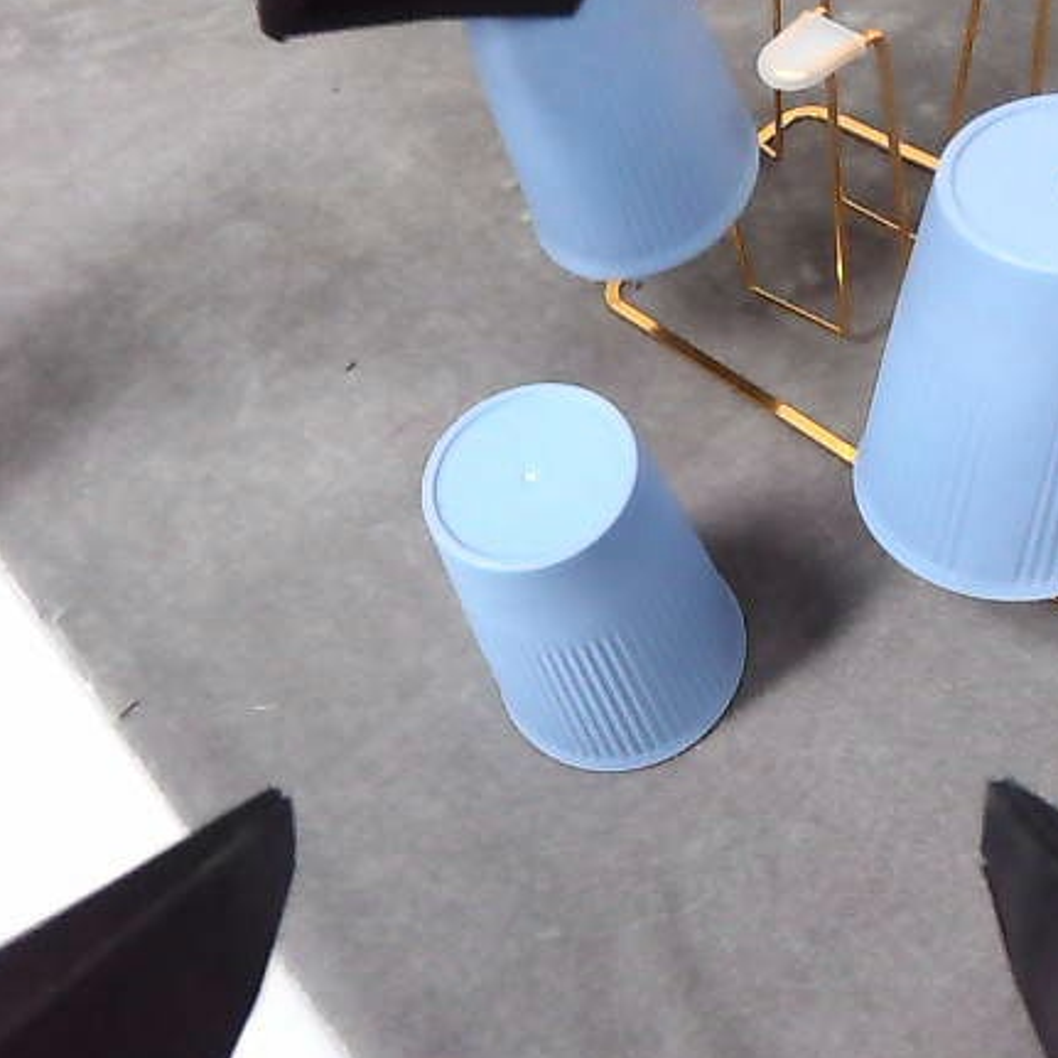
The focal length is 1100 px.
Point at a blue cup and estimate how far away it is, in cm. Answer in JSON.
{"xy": [605, 619], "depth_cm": 28.2}
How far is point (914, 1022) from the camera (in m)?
0.293
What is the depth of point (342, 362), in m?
0.453
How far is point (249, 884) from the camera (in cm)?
10.9
